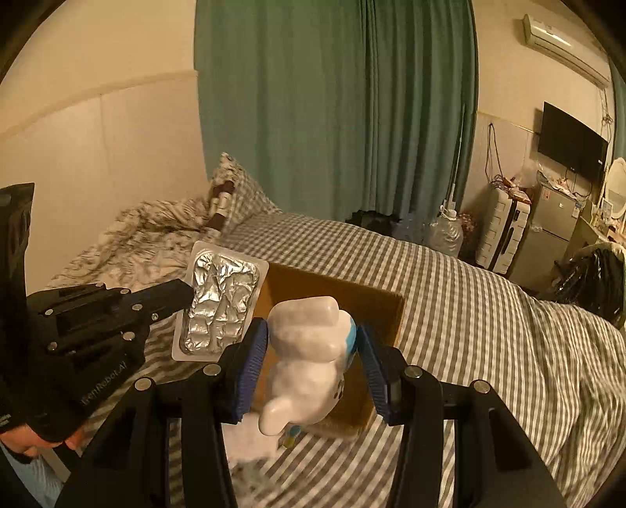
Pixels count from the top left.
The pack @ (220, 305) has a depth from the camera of 7.3 inches.
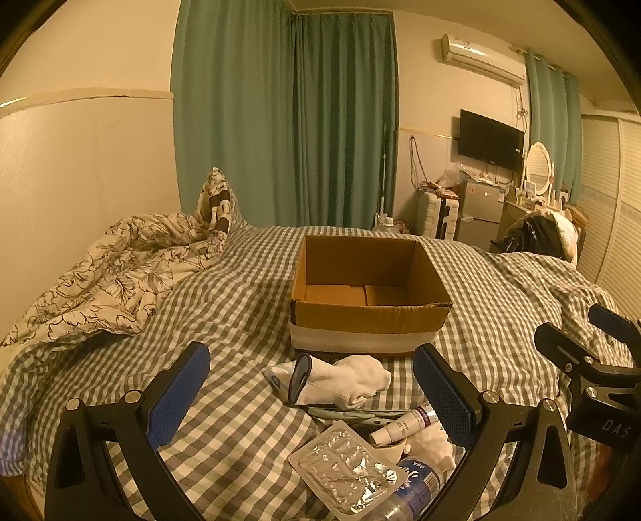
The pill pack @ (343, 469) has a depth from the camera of 6.4 inches.
